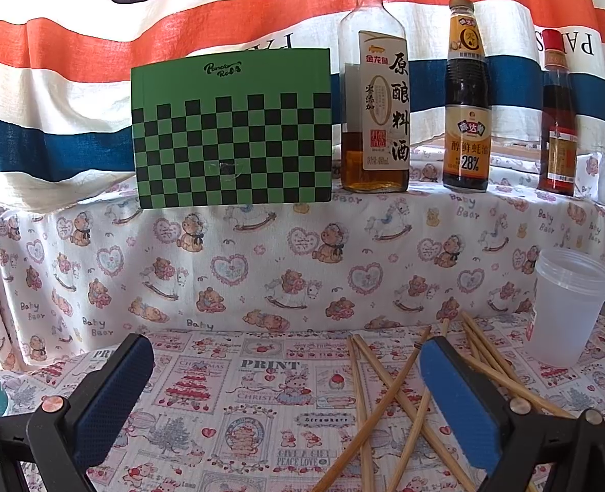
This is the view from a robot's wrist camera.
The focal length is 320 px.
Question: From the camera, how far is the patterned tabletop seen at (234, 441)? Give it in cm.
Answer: Approx. 18.8 centimeters.

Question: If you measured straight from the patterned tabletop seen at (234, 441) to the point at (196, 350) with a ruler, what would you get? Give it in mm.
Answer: Approx. 125 millimeters.

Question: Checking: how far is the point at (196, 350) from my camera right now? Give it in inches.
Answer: Approx. 11.5 inches.

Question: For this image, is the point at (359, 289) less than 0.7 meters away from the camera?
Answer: Yes.

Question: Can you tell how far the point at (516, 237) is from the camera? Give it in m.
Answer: Approx. 0.311 meters.

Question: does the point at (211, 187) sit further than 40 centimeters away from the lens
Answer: No.

